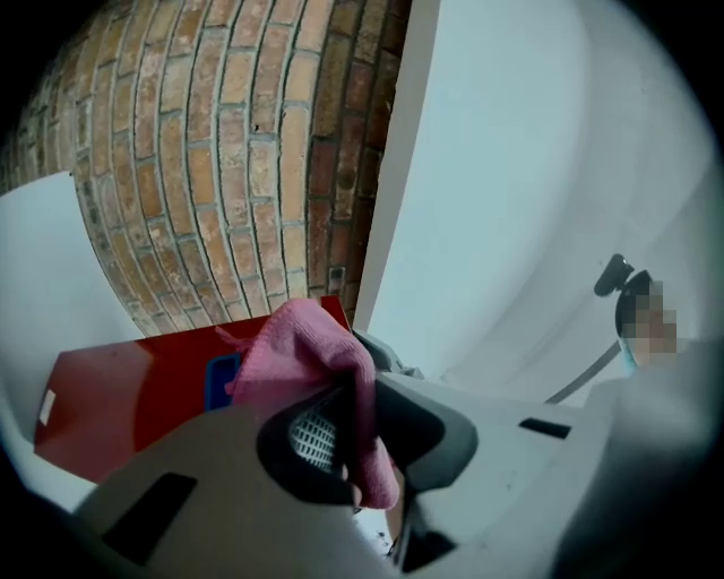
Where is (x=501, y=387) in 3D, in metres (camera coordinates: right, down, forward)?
(1.720, 1.182, 1.547)

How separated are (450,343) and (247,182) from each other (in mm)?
1260

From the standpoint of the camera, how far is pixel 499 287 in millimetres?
844

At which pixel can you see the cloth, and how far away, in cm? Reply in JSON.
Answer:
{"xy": [307, 352], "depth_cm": 10.4}

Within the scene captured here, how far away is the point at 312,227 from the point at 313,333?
1.100ft

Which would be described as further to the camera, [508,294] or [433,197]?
[508,294]

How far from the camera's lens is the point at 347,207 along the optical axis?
38.2 cm

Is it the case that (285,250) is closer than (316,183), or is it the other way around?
(316,183)

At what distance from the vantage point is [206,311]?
36.8 cm

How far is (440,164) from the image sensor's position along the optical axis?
0.250 meters

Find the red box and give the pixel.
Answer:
(114, 390)

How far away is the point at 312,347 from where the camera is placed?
103mm

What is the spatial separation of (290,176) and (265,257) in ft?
0.622

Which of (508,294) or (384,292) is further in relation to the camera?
(508,294)

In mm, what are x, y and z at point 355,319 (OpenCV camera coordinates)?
(-15, 98, 567)

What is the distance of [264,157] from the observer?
0.813ft

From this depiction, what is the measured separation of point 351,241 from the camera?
444 millimetres

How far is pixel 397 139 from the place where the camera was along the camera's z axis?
0.243 meters
